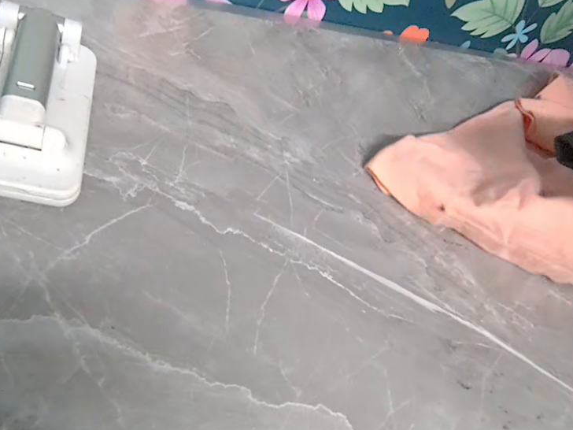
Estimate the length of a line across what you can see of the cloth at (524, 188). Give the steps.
Real span ≈ 14.2 cm
Opposite edges: (492, 108), (563, 282)
Span in the image = √((563 − 492)² + (282 − 108)²) = 188 px
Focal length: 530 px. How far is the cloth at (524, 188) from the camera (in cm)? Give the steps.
Depth = focal length × real span ÷ span in the image = 530 × 14.2 ÷ 188 = 40.0 cm
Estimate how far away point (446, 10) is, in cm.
50.1
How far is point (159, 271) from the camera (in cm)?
26.7
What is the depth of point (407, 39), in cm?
49.1
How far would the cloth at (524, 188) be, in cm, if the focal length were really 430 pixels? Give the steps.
Depth = focal length × real span ÷ span in the image = 430 × 14.2 ÷ 188 = 32.5 cm
